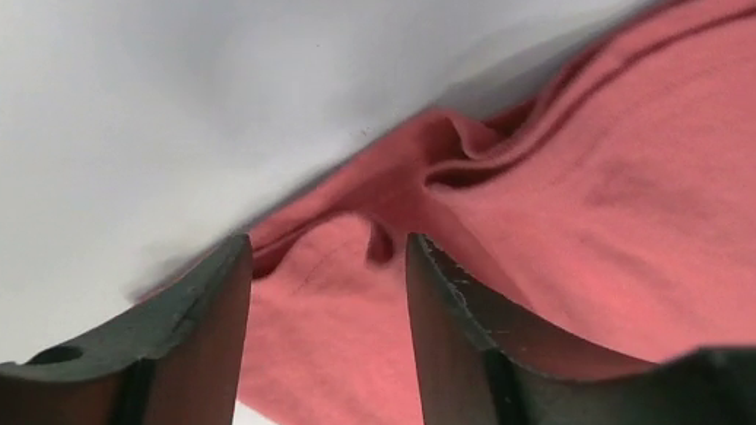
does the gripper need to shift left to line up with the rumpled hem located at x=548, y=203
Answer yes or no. no
